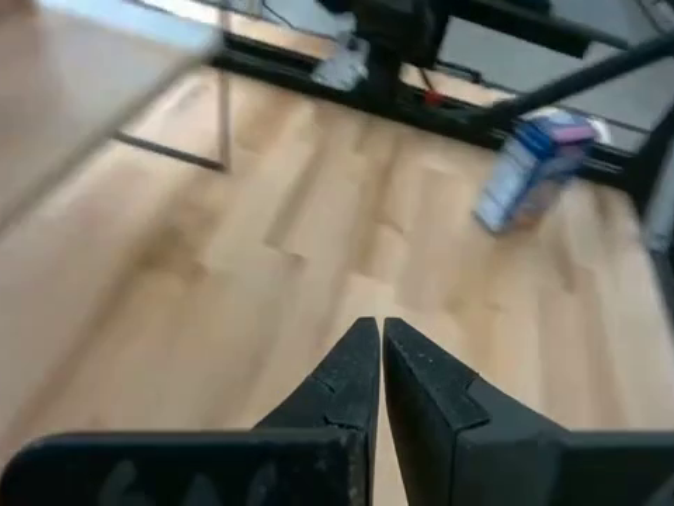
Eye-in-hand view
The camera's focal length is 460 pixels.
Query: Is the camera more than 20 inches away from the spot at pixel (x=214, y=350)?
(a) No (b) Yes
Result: a
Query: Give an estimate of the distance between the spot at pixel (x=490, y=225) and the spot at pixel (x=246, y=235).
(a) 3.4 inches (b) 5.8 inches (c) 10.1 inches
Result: c
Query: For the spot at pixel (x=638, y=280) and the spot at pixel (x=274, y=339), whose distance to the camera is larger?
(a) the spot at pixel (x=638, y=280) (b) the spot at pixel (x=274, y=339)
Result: a
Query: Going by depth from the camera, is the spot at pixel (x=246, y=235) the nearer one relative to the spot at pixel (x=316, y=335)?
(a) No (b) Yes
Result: a
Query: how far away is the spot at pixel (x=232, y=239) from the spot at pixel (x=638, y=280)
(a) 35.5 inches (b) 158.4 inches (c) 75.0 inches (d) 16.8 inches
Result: d
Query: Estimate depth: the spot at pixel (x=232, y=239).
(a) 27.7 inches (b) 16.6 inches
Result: b
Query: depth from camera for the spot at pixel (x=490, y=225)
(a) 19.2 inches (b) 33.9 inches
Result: a
